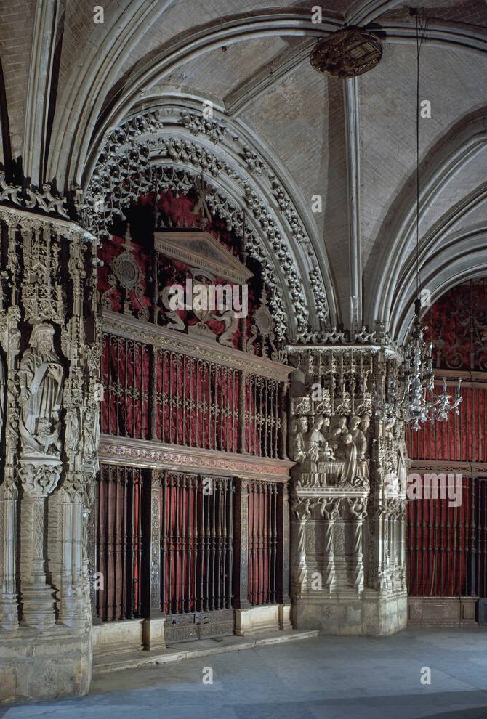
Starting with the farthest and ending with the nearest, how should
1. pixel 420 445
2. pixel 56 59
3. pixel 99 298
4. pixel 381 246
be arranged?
1. pixel 420 445
2. pixel 381 246
3. pixel 99 298
4. pixel 56 59

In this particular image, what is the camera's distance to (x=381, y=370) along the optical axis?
14331mm

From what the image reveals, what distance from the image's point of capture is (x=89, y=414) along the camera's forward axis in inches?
359

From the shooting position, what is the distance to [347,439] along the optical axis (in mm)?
14098

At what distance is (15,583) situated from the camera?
843 cm

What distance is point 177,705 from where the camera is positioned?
8238mm

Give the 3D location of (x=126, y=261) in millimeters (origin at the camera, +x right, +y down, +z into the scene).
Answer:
(-1412, -1176, 11270)

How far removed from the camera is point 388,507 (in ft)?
47.6

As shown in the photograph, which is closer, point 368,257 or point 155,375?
point 155,375

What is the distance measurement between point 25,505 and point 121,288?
349 centimetres

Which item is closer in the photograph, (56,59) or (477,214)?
(56,59)

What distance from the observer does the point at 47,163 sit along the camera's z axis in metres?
8.89

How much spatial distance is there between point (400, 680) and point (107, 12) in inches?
288

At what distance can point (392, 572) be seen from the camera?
587 inches

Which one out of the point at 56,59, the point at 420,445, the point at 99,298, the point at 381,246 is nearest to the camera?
the point at 56,59

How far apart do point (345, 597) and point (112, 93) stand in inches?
315

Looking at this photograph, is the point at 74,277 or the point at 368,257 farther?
the point at 368,257

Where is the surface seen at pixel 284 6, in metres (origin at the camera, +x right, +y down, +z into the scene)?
(0.46, -3.97, 10.49)

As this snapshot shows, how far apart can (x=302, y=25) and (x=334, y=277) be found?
456 centimetres

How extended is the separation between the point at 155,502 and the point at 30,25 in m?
5.72

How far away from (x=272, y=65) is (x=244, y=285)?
3296 mm

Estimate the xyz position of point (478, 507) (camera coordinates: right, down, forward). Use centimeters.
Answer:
(425, 267, 1731)

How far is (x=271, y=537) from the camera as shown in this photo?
1398 centimetres
